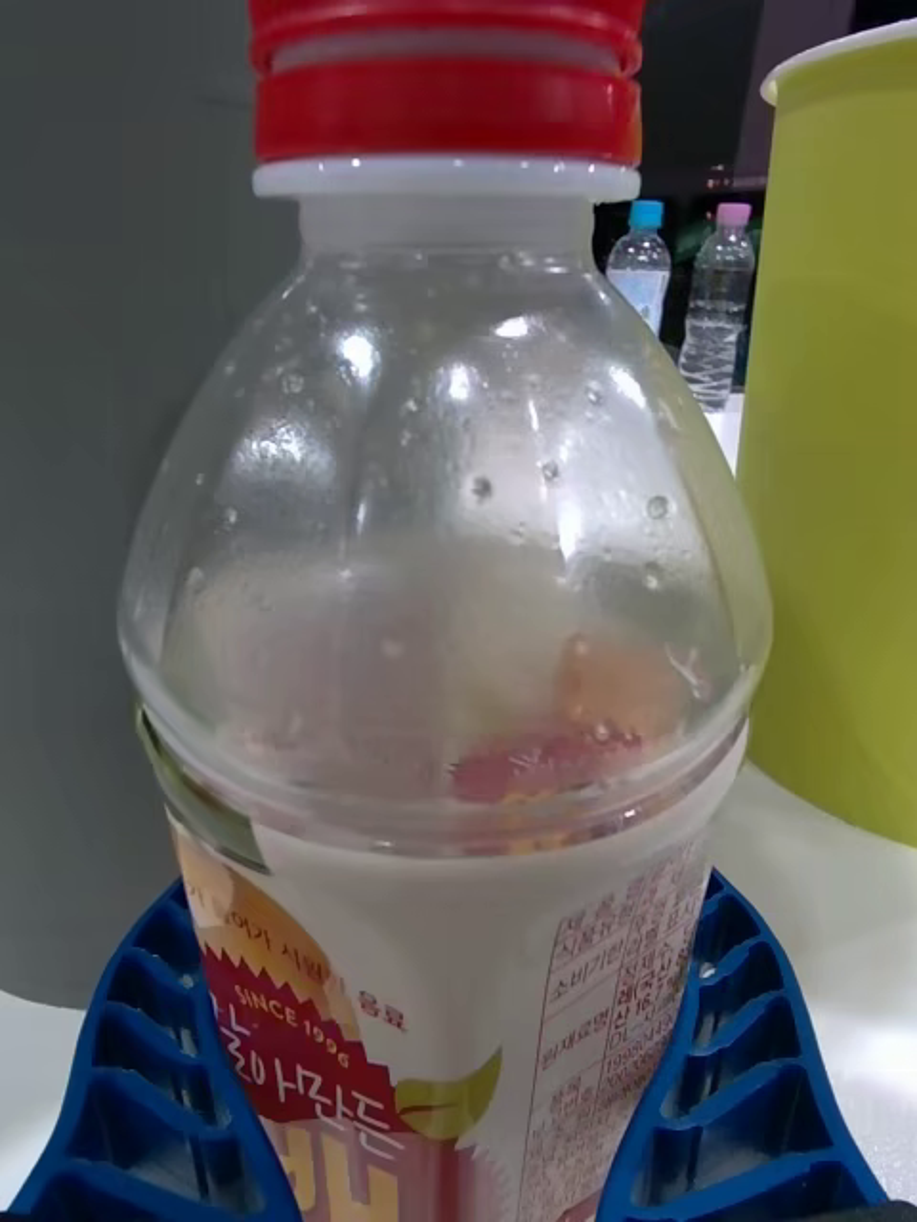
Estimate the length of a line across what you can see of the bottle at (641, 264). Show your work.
Actual span ≈ 6.1 cm
Edge pixels: (610, 258), (670, 270)
Apparent span = √((670 − 610)² + (270 − 258)²) = 61 px
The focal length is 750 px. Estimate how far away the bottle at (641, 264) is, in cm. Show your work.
Distance = focal length × actual span ÷ apparent span = 750 × 6.1 ÷ 61 = 75.0 cm
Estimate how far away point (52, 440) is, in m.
0.110
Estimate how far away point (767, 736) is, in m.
0.283
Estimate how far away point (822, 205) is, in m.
0.204
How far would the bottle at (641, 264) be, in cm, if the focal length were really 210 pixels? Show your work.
Distance = focal length × actual span ÷ apparent span = 210 × 6.1 ÷ 61 = 21.0 cm
